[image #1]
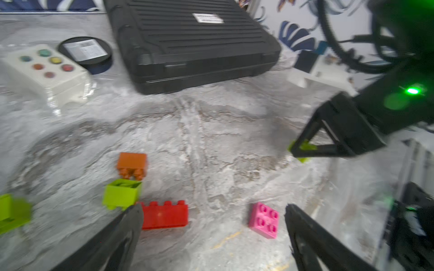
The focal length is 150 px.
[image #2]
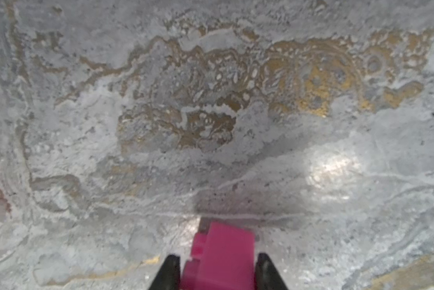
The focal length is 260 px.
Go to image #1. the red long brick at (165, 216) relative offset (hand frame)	Left: 2.1 inches, then down: 2.7 inches, then forward: 1.8 inches
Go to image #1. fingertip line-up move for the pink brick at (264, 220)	Right: 2.7 inches, then down: 4.3 inches
